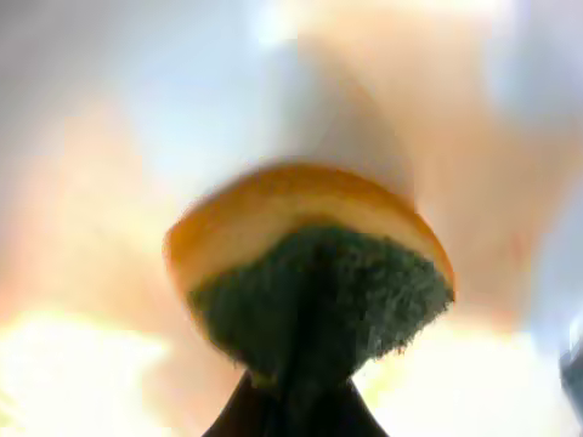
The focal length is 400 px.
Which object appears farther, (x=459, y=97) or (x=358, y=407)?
(x=459, y=97)

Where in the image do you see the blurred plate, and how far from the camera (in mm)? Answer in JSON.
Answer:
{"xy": [56, 182], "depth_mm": 71}

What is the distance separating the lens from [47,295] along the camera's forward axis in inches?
3.07

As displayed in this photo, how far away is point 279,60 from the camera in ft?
0.239

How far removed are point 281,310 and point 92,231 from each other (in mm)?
40

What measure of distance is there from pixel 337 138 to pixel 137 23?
4.2 centimetres

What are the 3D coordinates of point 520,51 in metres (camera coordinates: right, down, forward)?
(0.048, -0.035, 0.081)

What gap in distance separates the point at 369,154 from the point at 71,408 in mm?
86

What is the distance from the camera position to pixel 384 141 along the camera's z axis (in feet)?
0.284

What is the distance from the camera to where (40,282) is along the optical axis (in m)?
0.077

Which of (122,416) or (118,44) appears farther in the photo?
(122,416)

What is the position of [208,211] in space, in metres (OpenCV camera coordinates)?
(-0.017, -0.001, 0.082)

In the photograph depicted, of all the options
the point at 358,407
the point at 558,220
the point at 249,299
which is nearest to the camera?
the point at 358,407

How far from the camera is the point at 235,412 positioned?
0.063m

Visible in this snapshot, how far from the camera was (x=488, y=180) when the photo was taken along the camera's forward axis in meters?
0.097

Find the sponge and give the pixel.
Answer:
(310, 273)

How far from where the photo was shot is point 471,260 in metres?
0.103

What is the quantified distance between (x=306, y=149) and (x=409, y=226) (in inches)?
1.23

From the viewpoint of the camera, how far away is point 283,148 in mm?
81
